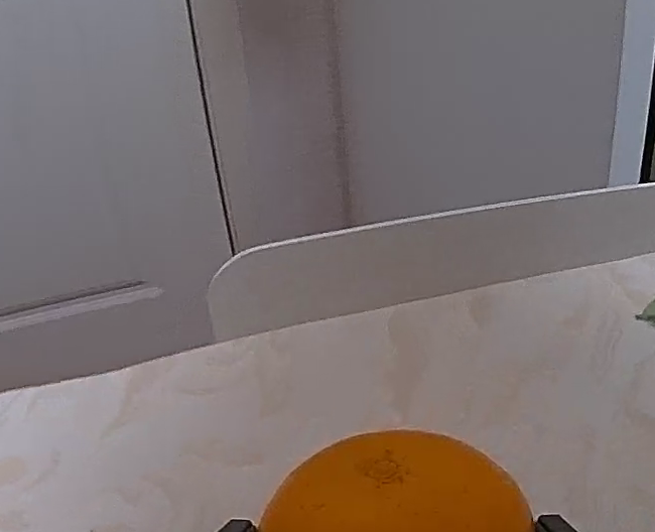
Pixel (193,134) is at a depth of 112.6 centimetres.
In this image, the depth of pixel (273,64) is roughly 108.7 centimetres.
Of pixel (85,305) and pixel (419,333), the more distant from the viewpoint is pixel (85,305).
